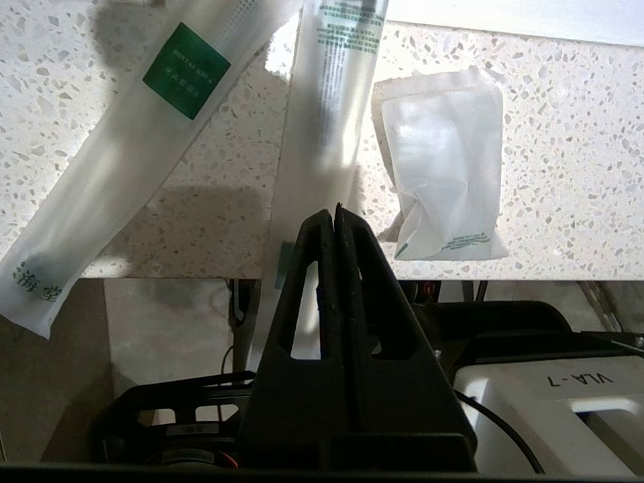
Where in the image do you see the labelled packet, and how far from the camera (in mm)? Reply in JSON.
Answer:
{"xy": [136, 155], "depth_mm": 178}

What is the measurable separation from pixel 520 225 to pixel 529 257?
2.2 cm

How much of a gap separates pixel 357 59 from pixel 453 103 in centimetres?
5.0

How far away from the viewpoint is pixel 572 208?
24.7 cm

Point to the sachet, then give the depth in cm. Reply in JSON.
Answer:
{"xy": [444, 168], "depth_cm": 20.0}

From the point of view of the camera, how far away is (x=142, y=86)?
0.173 meters

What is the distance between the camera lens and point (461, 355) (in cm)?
41.2

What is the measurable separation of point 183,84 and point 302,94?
0.165 feet

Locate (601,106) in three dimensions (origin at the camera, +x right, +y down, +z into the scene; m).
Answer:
(0.141, -0.068, 0.228)

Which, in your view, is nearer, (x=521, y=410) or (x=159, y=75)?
(x=159, y=75)

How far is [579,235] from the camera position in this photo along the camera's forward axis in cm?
25.5

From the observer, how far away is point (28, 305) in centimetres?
19.1

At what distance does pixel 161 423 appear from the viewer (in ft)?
1.113

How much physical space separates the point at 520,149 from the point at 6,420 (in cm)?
78.1

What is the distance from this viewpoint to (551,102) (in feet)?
0.727

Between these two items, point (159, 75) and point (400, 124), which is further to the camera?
point (400, 124)

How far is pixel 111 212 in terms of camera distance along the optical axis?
0.603 ft

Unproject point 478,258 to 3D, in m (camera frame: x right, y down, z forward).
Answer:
(0.077, 0.009, 0.221)

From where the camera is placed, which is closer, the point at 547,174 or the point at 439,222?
the point at 439,222
